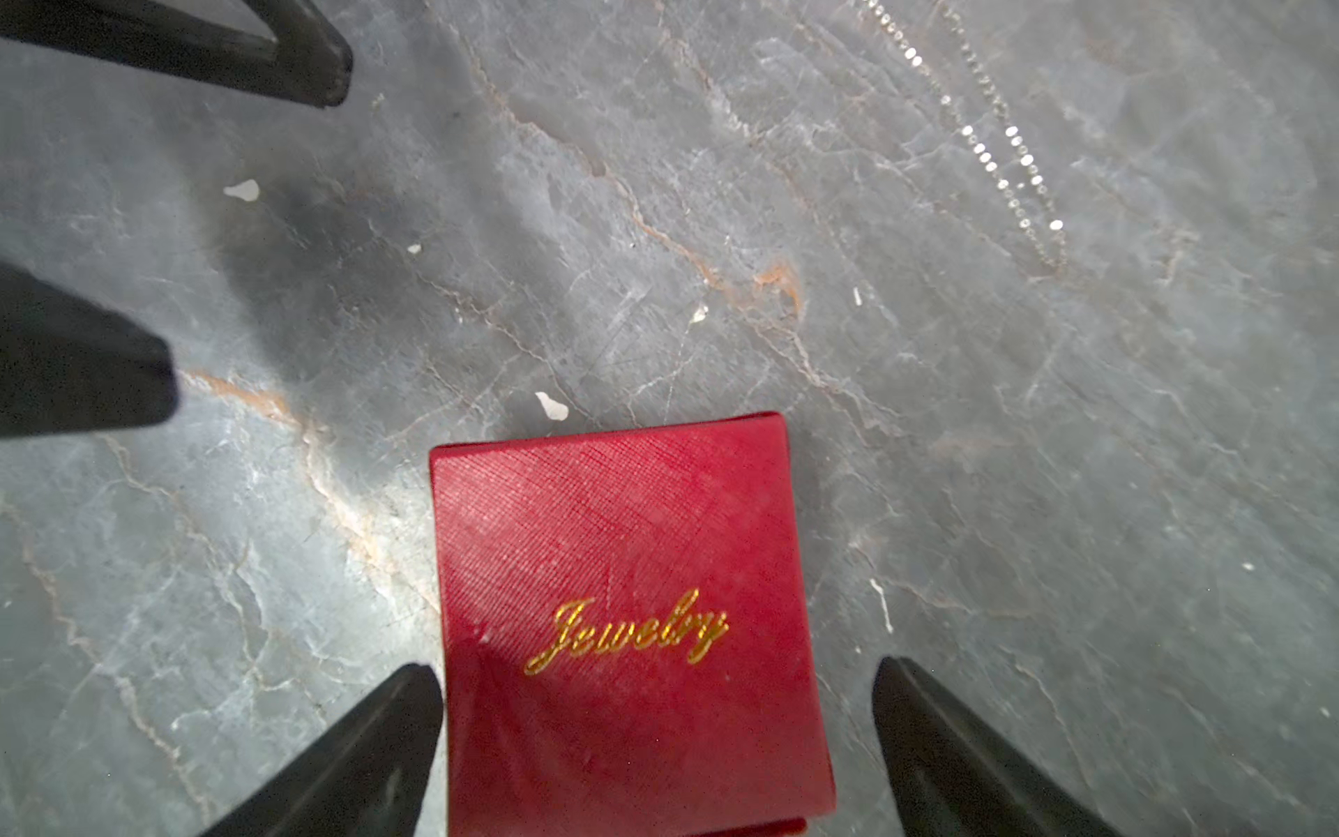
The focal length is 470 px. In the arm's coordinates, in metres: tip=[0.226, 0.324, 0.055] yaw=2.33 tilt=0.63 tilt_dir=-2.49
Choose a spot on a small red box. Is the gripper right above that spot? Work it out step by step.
Small red box: at (630, 623)
Where the gripper would land: (656, 668)
Error right in the picture ~ -0.006 m
Error up in the picture ~ 0.010 m
Picture right, in the arm's axes = (cos(yaw), sin(yaw)) = (cos(2.33), sin(2.33)) = (-0.688, 0.725)
Picture up, in the arm's axes = (-sin(yaw), cos(yaw)) = (-0.725, -0.688)
Move = error right * picture right + error up * picture up = -0.006 * (-0.688, 0.725) + 0.010 * (-0.725, -0.688) = (-0.003, -0.011) m
New position = tip + move = (0.226, 0.324) + (-0.003, -0.011) = (0.223, 0.313) m
Length of the move = sqrt((-0.003)**2 + (-0.011)**2) = 0.011 m
Lined up (within 0.02 m)? 0.011 < 0.02, so yes
